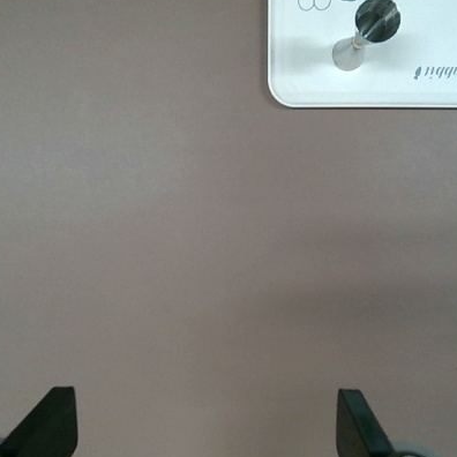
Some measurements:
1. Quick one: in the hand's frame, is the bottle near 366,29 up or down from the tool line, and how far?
259 mm up.
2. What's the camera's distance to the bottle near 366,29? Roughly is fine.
457 mm.
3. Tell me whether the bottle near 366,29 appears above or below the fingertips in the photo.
Above.
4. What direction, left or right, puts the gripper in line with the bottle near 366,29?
Right.
